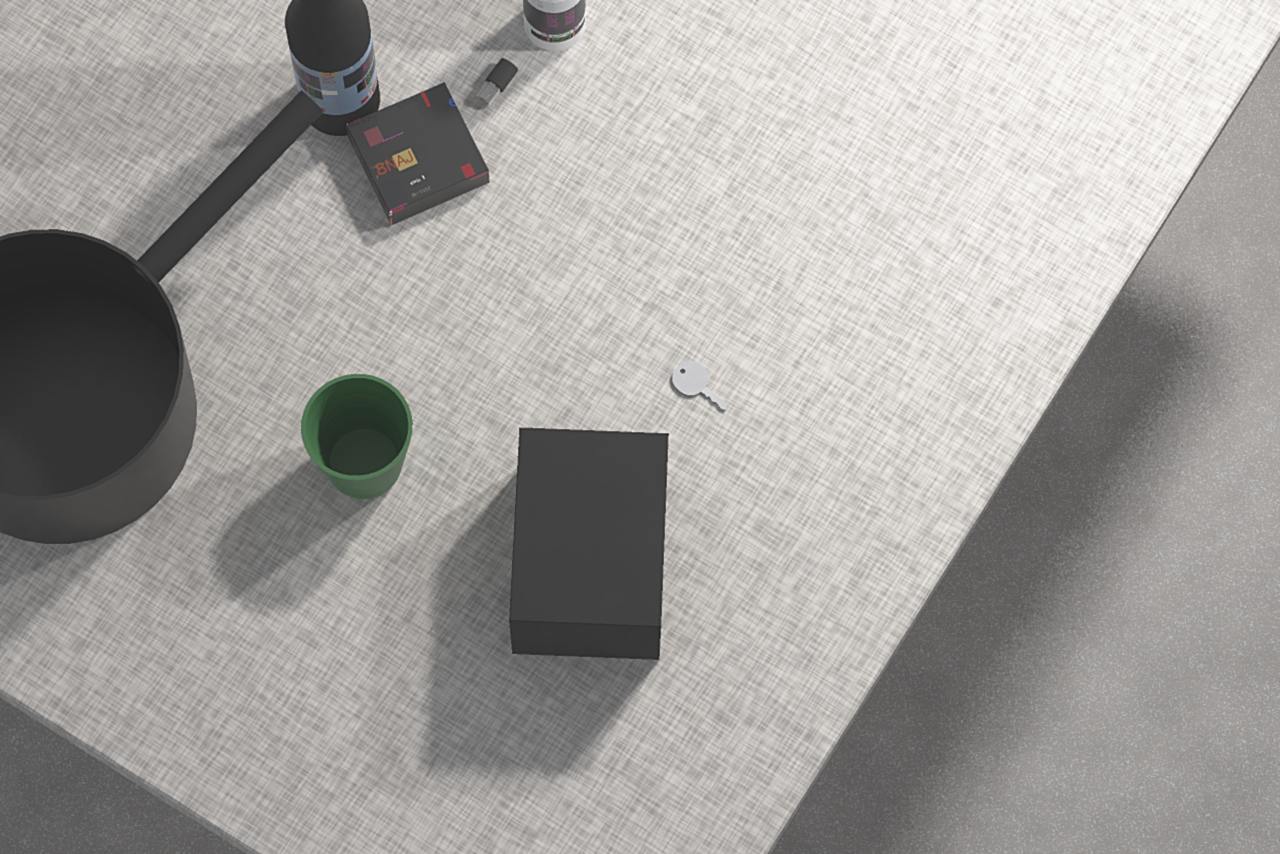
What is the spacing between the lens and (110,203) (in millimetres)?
2686

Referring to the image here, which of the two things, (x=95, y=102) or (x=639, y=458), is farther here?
(x=95, y=102)

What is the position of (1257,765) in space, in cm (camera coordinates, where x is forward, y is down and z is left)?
(333.6, 31.0, -56.6)

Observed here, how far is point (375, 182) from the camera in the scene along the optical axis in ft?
8.744

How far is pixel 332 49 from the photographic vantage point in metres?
2.567

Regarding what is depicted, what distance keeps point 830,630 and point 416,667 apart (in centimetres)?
29.5

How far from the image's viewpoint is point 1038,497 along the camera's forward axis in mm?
3415

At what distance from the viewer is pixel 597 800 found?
2.547 metres

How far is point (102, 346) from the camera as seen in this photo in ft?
8.682

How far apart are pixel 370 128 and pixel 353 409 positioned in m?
0.222

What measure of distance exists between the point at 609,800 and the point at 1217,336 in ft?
3.734

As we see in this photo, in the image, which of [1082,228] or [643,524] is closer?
[643,524]

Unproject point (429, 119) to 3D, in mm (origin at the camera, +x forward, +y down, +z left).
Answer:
(2681, -227, 155)

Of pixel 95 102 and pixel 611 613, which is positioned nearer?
pixel 611 613

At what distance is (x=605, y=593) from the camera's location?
250.3 cm

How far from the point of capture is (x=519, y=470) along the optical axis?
2.530 meters

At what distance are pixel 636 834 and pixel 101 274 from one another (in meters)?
0.555
